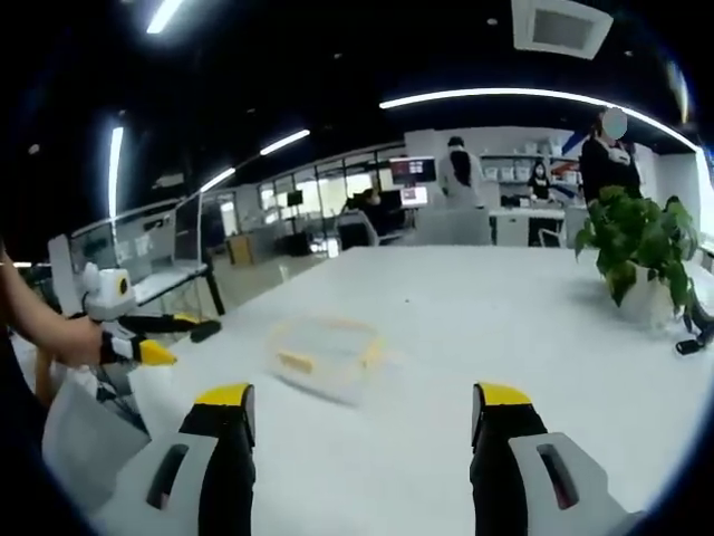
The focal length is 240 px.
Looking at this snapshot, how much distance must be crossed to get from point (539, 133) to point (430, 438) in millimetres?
5971

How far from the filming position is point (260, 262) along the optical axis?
477.6cm

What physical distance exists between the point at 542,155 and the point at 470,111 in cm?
189.7

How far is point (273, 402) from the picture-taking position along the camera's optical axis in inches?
11.98

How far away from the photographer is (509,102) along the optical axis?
3075mm

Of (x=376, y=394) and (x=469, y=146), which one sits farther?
(x=469, y=146)

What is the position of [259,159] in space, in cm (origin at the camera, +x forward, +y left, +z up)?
(520.1, 260.5, 300.4)

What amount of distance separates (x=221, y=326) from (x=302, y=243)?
4493 millimetres

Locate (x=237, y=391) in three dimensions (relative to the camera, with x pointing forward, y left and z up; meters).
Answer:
(0.088, 0.056, -0.053)

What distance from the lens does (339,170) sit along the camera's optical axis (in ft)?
17.193

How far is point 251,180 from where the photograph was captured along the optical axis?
17.438ft

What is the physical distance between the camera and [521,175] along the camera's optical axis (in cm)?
384.0

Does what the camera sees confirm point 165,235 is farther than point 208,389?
Yes

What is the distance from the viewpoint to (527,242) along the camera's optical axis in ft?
7.519

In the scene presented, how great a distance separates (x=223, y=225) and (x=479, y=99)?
629.5 centimetres

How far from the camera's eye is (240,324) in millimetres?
572

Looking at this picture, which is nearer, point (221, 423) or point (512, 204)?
point (221, 423)
